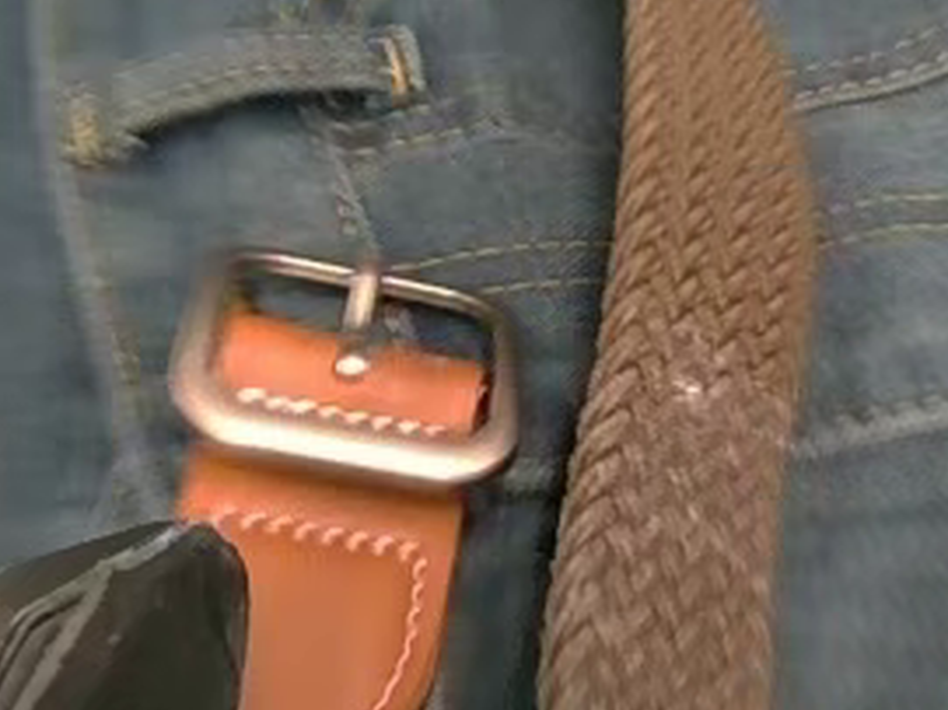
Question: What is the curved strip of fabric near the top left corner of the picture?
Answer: It is a denim belt loop.

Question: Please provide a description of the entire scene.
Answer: A belt with a metal buckle, orange-brown leather ends and a woven brown strap lies on blue denim with visible stitching. A denim belt loop can be seen near the top left. A dark object, probably part of the gripper, enters from the lower left corner.

Question: I'm about to grab the buckle near (344, 365). How wide is it? Tell me briefly.
Answer: Best guess: 1.5 in.

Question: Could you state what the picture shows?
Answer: The picture shows a close view of a brown woven belt with a leather buckle end resting on blue denim.

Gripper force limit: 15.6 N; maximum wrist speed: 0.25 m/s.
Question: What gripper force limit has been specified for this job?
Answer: 15.6 N

Question: Estimate the camera's range to the buckle near (344, 365). Tell me briefly.
Answer: Roughly 5.8 in from the viewpoint.

